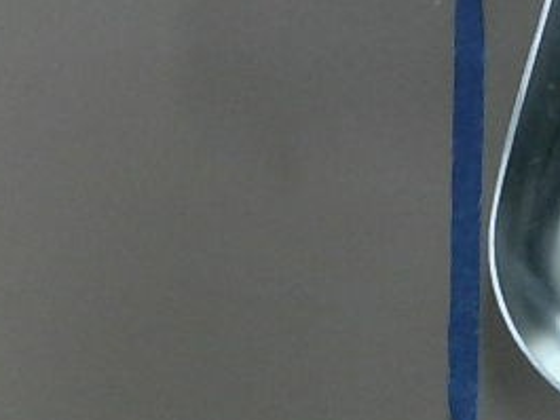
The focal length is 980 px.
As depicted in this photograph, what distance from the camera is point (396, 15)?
0.304 meters

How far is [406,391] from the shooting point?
1.038ft

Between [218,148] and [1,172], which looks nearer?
[218,148]

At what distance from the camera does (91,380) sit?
0.349 meters

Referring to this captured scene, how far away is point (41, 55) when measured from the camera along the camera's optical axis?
0.343 m

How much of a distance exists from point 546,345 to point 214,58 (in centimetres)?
14.1

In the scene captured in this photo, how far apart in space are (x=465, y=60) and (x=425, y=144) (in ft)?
0.097

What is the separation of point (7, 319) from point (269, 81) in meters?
0.124

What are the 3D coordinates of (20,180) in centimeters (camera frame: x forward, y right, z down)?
(35.0, -8.8, -1.1)

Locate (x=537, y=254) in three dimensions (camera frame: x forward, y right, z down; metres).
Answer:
(0.276, 0.073, 0.013)

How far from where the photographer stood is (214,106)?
32.6 centimetres

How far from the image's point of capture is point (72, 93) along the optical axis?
34.1 centimetres

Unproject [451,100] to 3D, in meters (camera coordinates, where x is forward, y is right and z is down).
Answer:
(0.302, 0.053, -0.034)

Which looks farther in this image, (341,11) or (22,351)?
(22,351)

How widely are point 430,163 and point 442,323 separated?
5.1 centimetres

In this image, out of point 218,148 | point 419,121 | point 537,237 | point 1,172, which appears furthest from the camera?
point 1,172

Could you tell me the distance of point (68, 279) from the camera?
0.348 m

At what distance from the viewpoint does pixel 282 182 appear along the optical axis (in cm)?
32.2

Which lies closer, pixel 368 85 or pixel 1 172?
pixel 368 85

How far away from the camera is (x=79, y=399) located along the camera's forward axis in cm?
35.1

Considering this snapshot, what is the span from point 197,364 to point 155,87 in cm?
9.3

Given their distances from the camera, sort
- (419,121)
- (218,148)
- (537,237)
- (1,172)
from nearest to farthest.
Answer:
(537,237), (419,121), (218,148), (1,172)

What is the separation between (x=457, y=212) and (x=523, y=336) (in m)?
0.048
